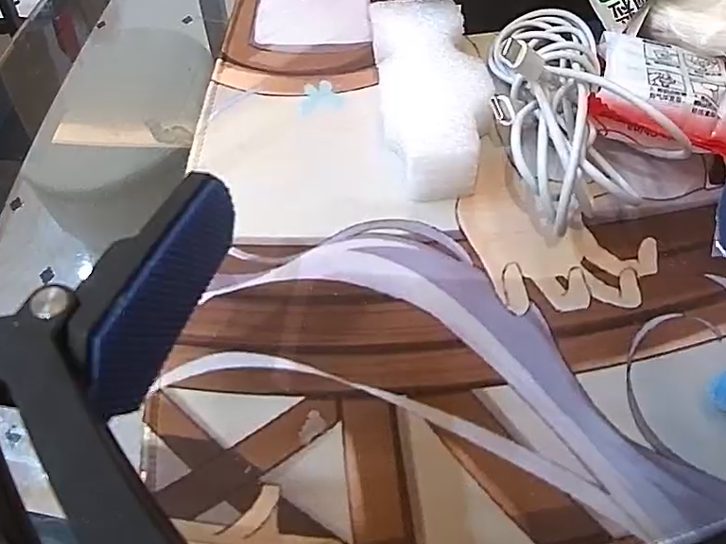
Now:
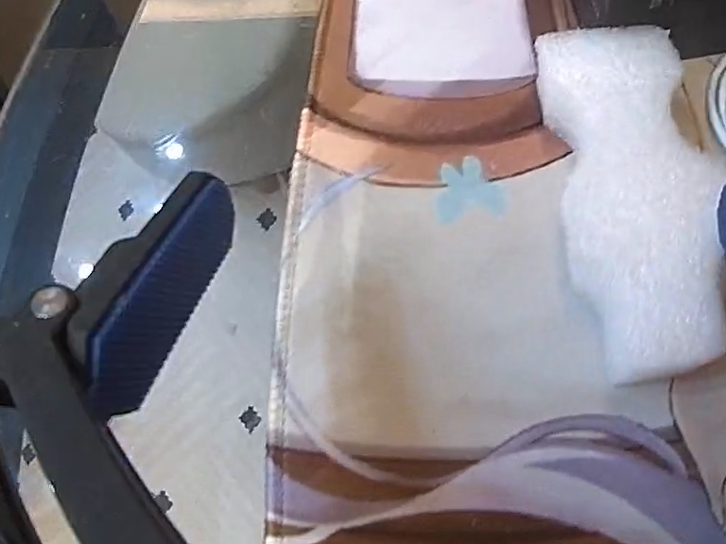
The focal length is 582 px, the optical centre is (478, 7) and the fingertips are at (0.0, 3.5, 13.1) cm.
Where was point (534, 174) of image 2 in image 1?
[366, 89]
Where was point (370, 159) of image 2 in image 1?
[259, 83]
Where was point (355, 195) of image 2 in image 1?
[248, 101]
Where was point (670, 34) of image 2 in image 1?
[461, 6]
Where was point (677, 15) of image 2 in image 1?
out of view
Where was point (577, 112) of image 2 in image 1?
[389, 39]
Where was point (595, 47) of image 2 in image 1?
[404, 7]
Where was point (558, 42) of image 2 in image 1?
[382, 6]
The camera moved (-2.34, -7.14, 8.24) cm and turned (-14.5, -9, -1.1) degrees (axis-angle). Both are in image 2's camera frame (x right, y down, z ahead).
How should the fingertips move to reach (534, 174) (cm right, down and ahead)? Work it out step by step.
In image 1: (366, 89)
Lens distortion: small
Without the rotation = (366, 89) rotated by (14.5, 9, 1.1) degrees = (459, -61)
Disparity in y = -61 - 174 = -235 px
Pixels from centre = -61 - 7 = -68 px
Depth = (focal length * move down - pixels from centre * move ahead) / disparity = (582 * (-7.14) - (-68) * 8.24) / (-235) = (-4155.48 - (-560.32)) / (-235) = -3595.16 / (-235) = 15.3 cm
Right of the camera = (x - centre x) * depth / focal length = (534 - 478) * 15.3 / 582 = 1.5 cm
Down from the camera = (y - centre y) * depth / focal length = (174 - 7) * 15.3 / 582 = 4.4 cm
From the fingertips = (right, down, depth) - fingertips = (1.5, 4.4, 15.3) - (0.0, 3.5, 13.1) = (1.5, 0.9, 2.2) cm
Would closing now pinch that exact spot? no
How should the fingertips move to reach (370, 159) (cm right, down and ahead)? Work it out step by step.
In image 1: (259, 83)
Lens distortion: small
Without the rotation = (259, 83) rotated by (14.5, 9, 1.1) degrees = (359, -69)
Disparity in y = -69 - 159 = -228 px
Pixels from centre = -69 - 7 = -76 px
Depth = (focal length * move down - pixels from centre * move ahead) / disparity = (582 * (-7.14) - (-76) * 8.24) / (-228) = (-4155.48 - (-626.24)) / (-228) = -3529.24 / (-228) = 15.5 cm
Right of the camera ≈ -3.0 cm
Down from the camera ≈ 4.2 cm
From the fingertips = (right, down, depth) - fingertips = (-3.0, 4.2, 15.5) - (0.0, 3.5, 13.1) = (-3.0, 0.7, 2.4) cm
Would closing now pinch that exact spot? no
